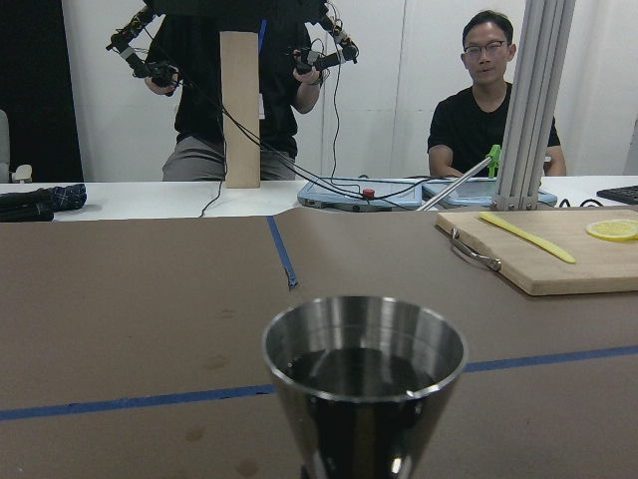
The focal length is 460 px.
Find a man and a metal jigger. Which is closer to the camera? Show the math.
Man: pixel (469, 120), depth ≈ 185.3 cm
Metal jigger: pixel (364, 368), depth ≈ 13.4 cm
Comparison: 13.4 < 185.3
Answer: metal jigger
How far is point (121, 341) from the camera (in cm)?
36.6
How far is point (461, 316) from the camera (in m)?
0.422
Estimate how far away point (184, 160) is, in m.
1.425
